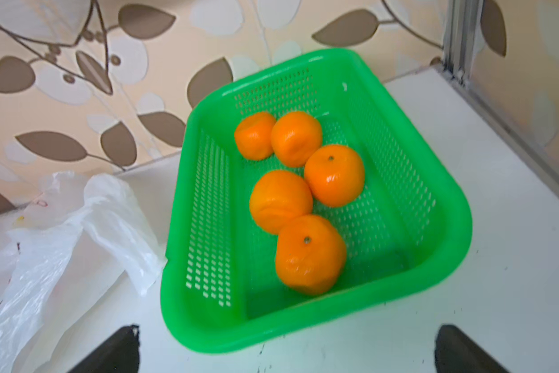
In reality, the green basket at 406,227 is 27 centimetres wide.
